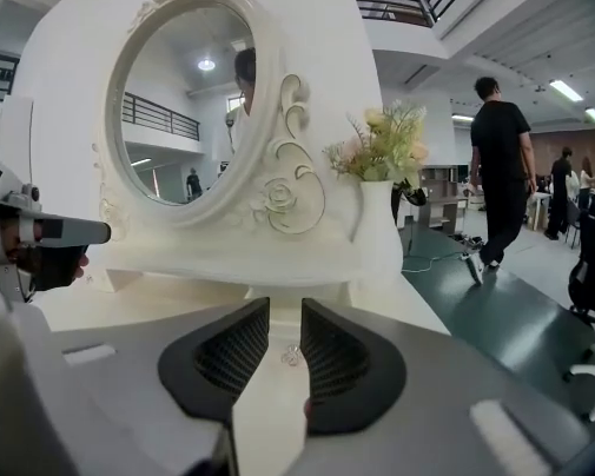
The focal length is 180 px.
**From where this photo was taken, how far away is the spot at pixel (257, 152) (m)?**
0.296 metres

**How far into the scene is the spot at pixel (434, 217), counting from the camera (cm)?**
293.1 centimetres

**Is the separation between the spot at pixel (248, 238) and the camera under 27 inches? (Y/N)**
Y

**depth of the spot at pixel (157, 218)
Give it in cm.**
35.7 centimetres

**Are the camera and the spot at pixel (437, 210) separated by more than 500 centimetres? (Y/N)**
N

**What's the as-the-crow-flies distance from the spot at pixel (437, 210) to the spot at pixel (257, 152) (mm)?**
3743 millimetres

